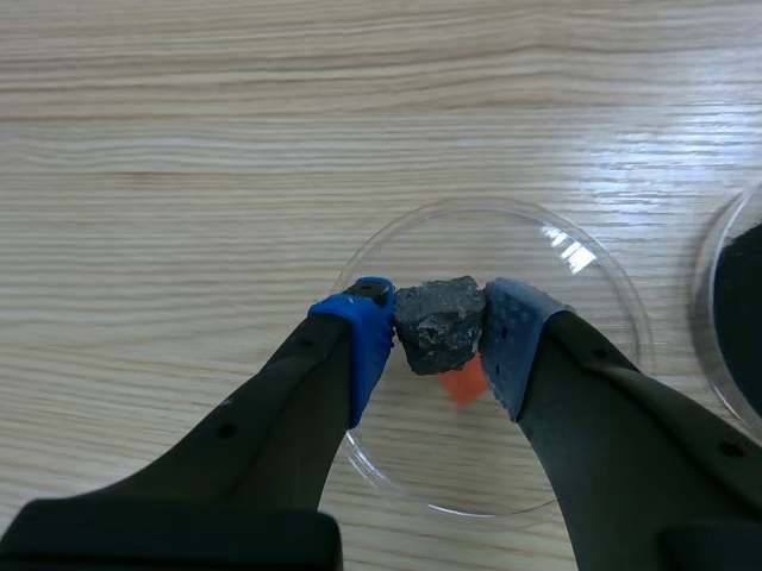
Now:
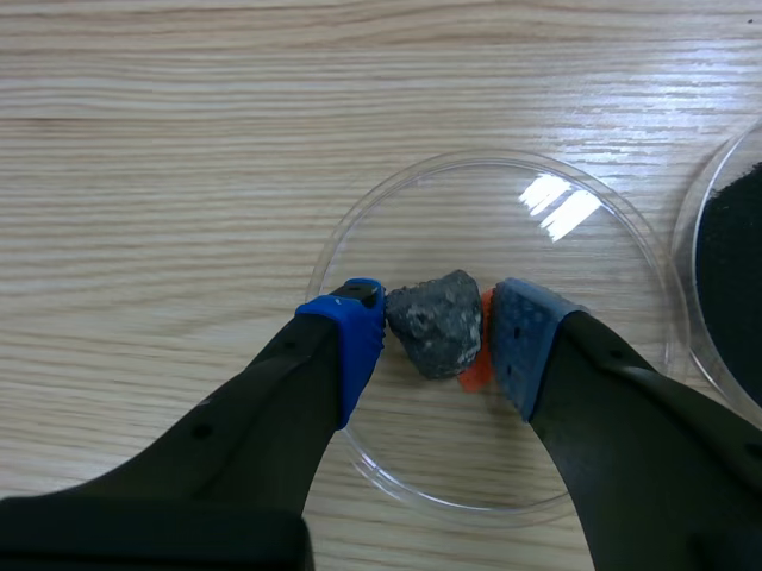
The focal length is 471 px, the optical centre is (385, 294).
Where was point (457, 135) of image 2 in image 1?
[503, 188]
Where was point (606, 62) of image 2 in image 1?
[635, 124]
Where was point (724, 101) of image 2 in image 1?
[744, 158]
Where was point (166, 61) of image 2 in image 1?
[246, 123]
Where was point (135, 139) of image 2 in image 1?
[218, 190]
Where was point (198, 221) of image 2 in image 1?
[272, 262]
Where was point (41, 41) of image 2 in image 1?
[140, 107]
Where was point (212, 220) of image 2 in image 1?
[285, 261]
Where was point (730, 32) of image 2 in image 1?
[746, 99]
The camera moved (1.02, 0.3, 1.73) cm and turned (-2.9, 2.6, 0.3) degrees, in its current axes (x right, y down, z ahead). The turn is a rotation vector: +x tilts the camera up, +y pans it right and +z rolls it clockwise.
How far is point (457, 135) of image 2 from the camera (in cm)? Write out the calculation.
Match in image 1: (503, 188)
Lens distortion: small
With the camera's turn undone = (503, 188) rotated by (2.9, -2.6, -0.3) degrees = (481, 163)
Disparity in y = 163 − 135 = 28 px
Pixels from centre = 163 − 294 = -131 px
Depth = (focal length × move down − pixels from centre × move ahead) ÷ disparity = (471 × 0.3 − (-131) × 1.73) ÷ 28 = (141.3 − (-226.63)) ÷ 28 = 367.93 ÷ 28 = 13.1 cm
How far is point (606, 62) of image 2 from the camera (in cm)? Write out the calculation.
Match in image 1: (635, 124)
Lens distortion: small
With the camera's turn undone = (635, 124) rotated by (2.9, -2.6, -0.3) degrees = (612, 100)
Disparity in y = 100 − 62 = 38 px
Pixels from centre = 100 − 294 = -194 px
Depth = (focal length × move down − pixels from centre × move ahead) ÷ disparity = (471 × 0.3 − (-194) × 1.73) ÷ 38 = (141.3 − (-335.62)) ÷ 38 = 476.92 ÷ 38 = 12.6 cm
